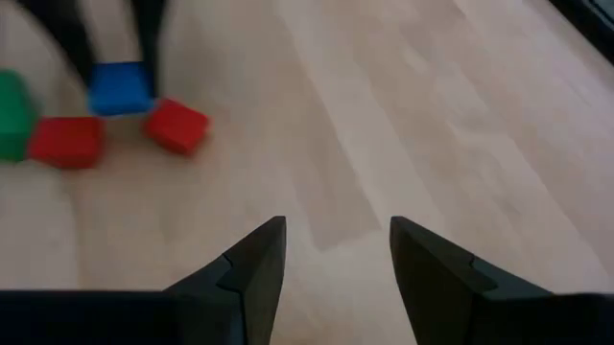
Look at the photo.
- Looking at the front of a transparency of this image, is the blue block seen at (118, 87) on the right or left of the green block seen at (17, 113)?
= right
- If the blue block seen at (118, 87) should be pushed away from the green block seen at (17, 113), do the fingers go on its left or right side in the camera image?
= left
